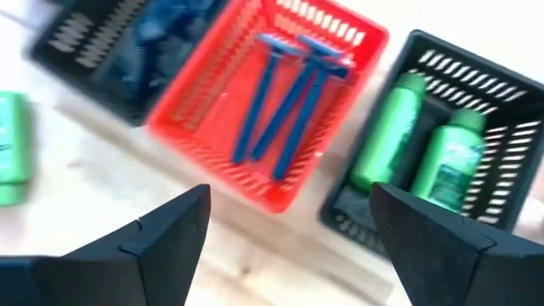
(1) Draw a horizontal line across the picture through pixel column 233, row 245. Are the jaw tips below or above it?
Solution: Above
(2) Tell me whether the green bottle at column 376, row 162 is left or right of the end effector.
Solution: Right
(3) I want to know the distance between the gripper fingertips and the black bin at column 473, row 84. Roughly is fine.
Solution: 19 cm
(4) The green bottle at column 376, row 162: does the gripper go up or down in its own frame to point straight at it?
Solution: Down
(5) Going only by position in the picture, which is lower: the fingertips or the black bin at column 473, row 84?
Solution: The fingertips
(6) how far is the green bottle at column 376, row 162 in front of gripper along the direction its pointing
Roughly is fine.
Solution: 9 cm
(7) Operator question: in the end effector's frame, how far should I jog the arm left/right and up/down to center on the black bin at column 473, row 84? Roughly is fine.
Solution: 14 cm to the right / 3 cm up
